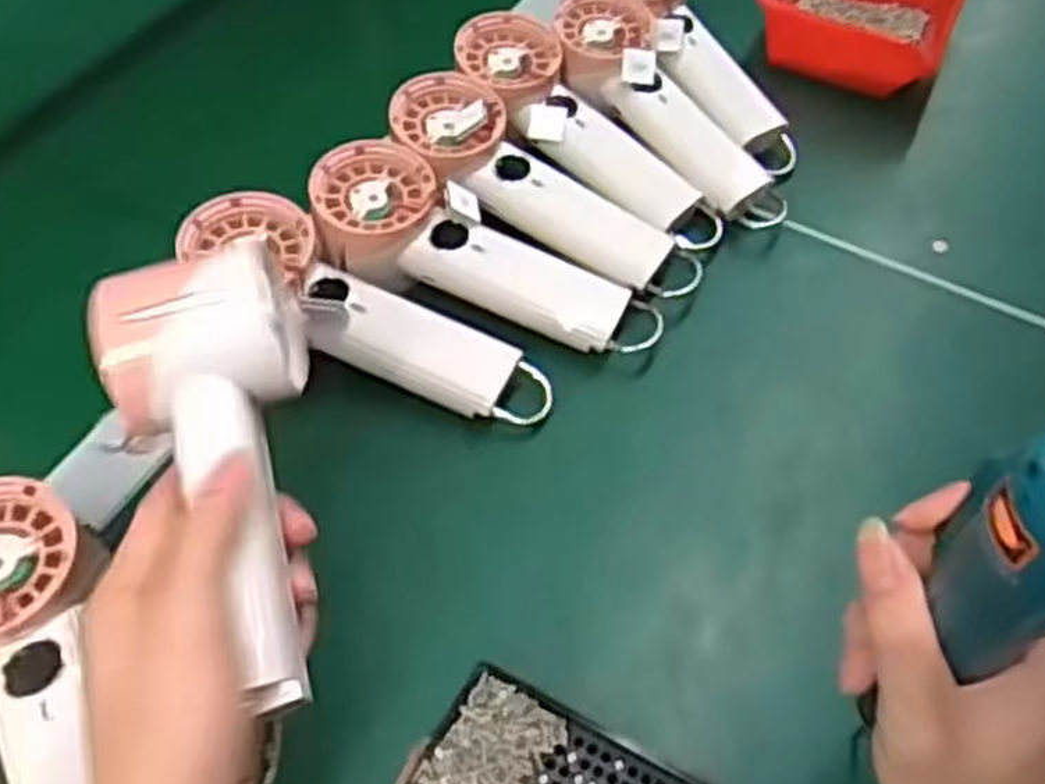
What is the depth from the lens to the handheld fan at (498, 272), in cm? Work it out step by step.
Opposite edges: (324, 156), (639, 354)
Physical size parallel to the image plane ≈ 19.6 cm
Apparent size = √((639 − 324)² + (354 − 156)²) = 372 px
Focal length ≈ 1040 px
Distance = focal length × physical size ÷ apparent size = 1040 × 19.6 ÷ 372 = 54.8 cm
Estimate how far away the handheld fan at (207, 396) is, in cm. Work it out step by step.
Opposite edges: (113, 275), (308, 702)
Physical size parallel to the image plane ≈ 17.2 cm
Apparent size = √((308 − 113)² + (702 − 275)²) = 469 px
Distance = focal length × physical size ÷ apparent size = 1040 × 17.2 ÷ 469 = 38.1 cm
